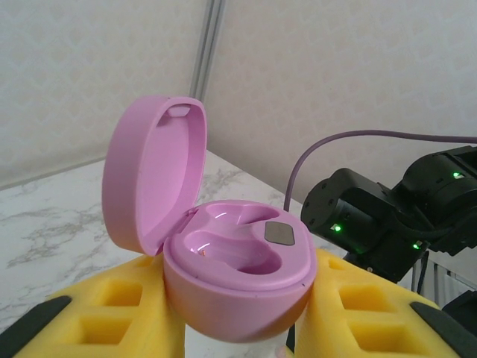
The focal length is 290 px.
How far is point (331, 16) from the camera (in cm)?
64.4
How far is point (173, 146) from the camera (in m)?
0.098
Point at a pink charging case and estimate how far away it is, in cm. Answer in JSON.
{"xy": [241, 257], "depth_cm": 7.8}
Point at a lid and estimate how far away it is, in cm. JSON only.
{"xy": [156, 152], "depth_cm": 8.8}
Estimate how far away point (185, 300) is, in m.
0.064
